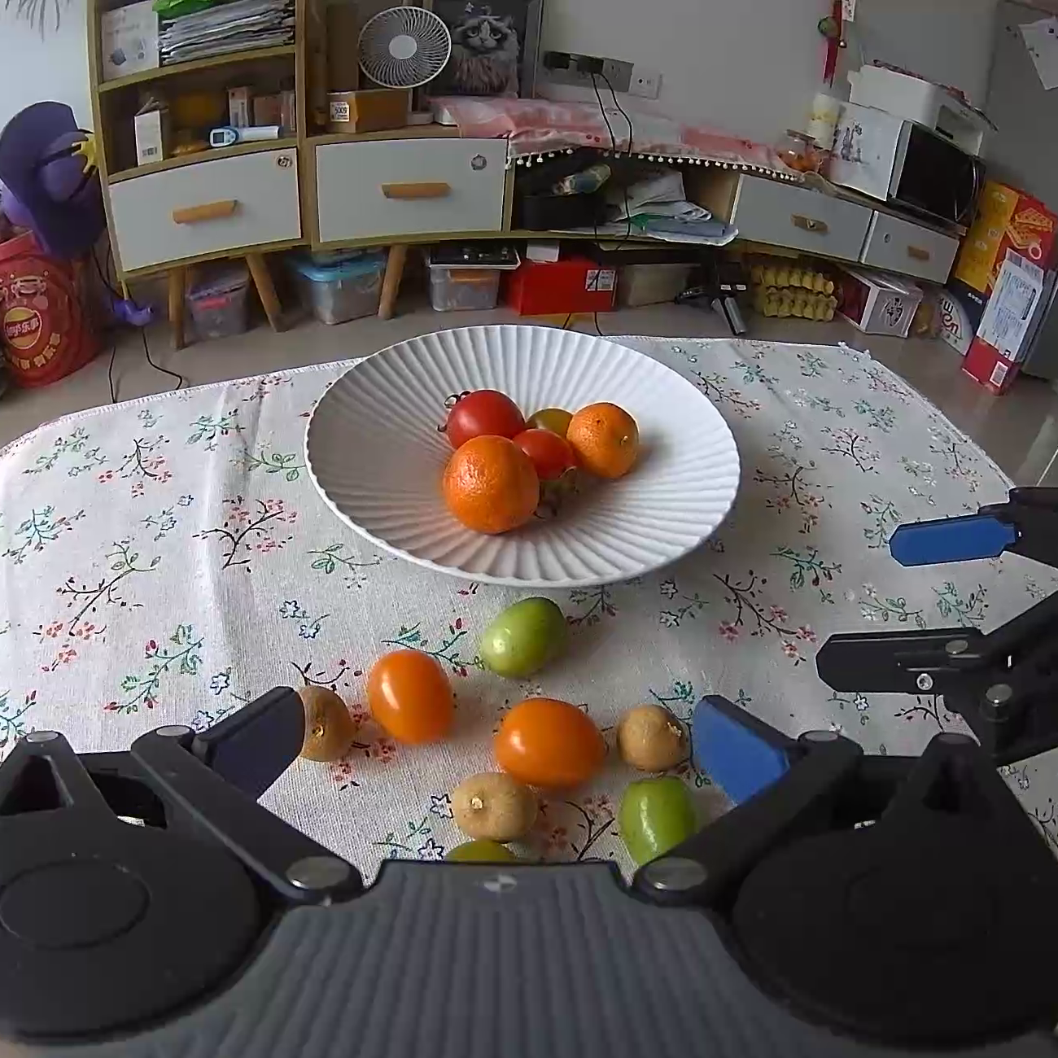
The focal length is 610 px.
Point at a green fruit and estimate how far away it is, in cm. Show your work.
Location: (523, 637)
Opposite edges: (488, 669), (558, 608)
Size in the image = √((558 - 488)² + (669 - 608)²) = 93 px
Physical size ≈ 3.5 cm
Distance from the camera = focal length · physical size / size in the image = 610 · 3.5 / 93 = 23.0 cm
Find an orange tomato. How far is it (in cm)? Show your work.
Location: (409, 697)
Opposite edges: (410, 649), (410, 745)
Size in the image = 745 - 649 = 96 px
Physical size ≈ 3.4 cm
Distance from the camera = focal length · physical size / size in the image = 610 · 3.4 / 96 = 21.6 cm
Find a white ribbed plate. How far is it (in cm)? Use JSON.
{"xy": [371, 456], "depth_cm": 28.4}
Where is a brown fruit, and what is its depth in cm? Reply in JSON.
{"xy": [324, 723], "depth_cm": 19.4}
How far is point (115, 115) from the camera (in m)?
0.694
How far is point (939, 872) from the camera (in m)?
0.047
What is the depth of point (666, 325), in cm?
122.7
